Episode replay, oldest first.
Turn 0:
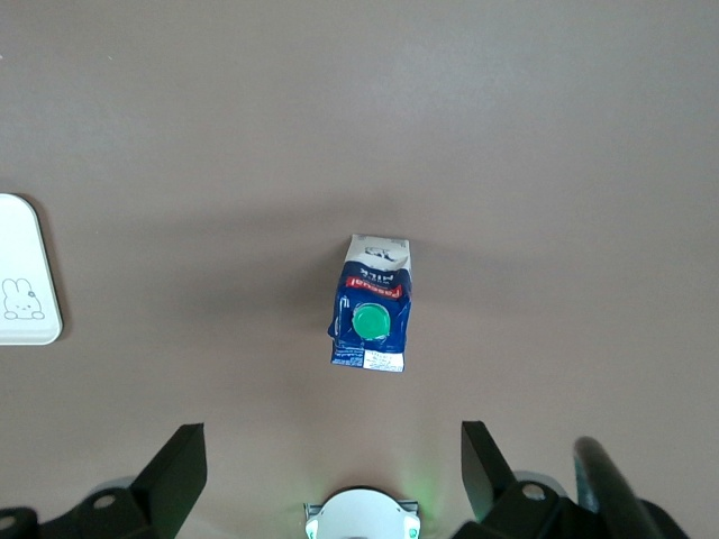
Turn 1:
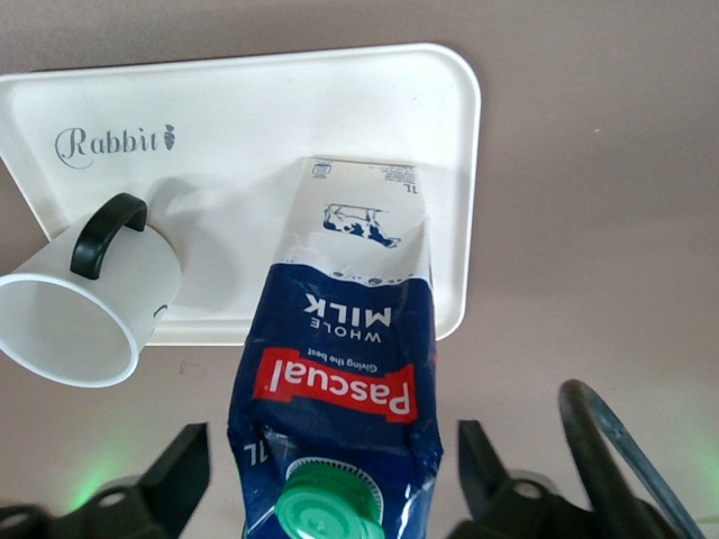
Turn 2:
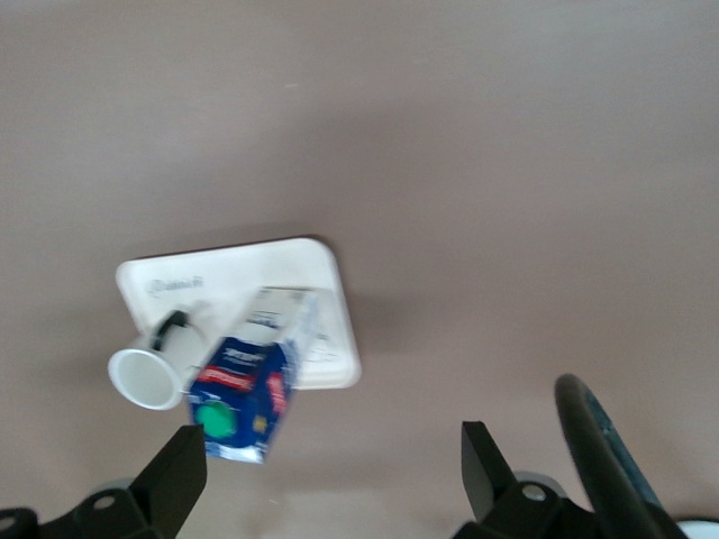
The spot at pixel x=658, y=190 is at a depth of 17 in.
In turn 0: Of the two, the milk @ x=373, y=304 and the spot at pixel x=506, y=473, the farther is the milk @ x=373, y=304.
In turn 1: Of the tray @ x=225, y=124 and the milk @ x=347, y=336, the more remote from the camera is the tray.
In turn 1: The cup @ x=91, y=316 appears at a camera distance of 11 in.
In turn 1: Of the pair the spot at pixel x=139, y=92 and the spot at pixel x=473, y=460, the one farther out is the spot at pixel x=139, y=92.
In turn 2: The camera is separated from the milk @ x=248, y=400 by 14 in.
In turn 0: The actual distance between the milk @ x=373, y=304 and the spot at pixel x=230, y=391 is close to 14 in.
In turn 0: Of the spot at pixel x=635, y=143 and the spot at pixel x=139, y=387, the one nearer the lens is the spot at pixel x=635, y=143.
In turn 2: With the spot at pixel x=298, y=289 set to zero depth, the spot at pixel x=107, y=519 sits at -18 in.
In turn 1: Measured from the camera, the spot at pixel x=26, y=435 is 19 in away.
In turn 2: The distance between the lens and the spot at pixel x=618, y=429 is 22 in.
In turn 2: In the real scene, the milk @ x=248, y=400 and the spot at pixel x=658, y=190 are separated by 17 in, point to point.
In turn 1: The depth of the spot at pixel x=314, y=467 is 5 in.
